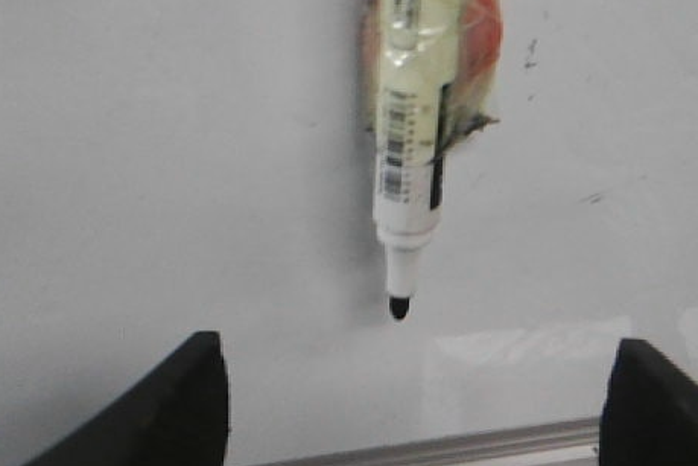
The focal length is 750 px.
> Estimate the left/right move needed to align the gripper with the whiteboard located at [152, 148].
Close to 58 mm to the left.
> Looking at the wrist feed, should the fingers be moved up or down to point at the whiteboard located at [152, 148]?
Up, in the camera frame.
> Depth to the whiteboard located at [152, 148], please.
168 mm from the camera.
